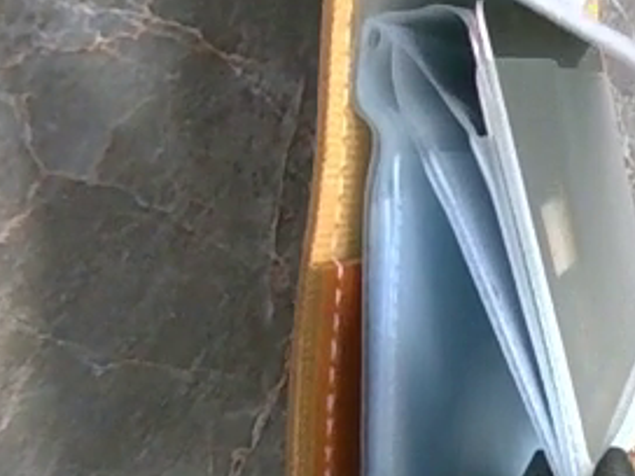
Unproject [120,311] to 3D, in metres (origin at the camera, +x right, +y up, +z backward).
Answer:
(-0.025, -0.010, -0.143)

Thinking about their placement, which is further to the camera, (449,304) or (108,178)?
(108,178)

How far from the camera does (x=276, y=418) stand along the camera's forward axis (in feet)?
0.506

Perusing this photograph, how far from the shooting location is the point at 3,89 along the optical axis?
13.7 centimetres

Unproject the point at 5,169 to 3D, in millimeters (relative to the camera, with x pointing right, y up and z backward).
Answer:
(-36, 8, -137)

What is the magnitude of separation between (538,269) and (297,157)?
0.188 feet

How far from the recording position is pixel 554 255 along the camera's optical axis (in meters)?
0.114

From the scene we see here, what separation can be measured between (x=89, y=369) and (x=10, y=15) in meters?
0.044

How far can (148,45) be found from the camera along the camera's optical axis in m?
0.147

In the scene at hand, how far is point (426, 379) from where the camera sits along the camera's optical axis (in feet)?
0.377

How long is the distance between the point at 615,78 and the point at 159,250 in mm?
100

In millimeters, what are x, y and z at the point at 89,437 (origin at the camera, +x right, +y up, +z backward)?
(-28, -26, -140)

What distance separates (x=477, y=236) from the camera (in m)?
0.111

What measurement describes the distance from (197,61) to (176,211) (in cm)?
2.1

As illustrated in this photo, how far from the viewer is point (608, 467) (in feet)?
0.400

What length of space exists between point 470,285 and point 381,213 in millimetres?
15

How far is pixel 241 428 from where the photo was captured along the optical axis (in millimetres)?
152

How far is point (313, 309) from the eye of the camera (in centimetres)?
11.7

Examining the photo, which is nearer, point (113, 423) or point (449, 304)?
point (449, 304)

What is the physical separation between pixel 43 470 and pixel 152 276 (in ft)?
0.093
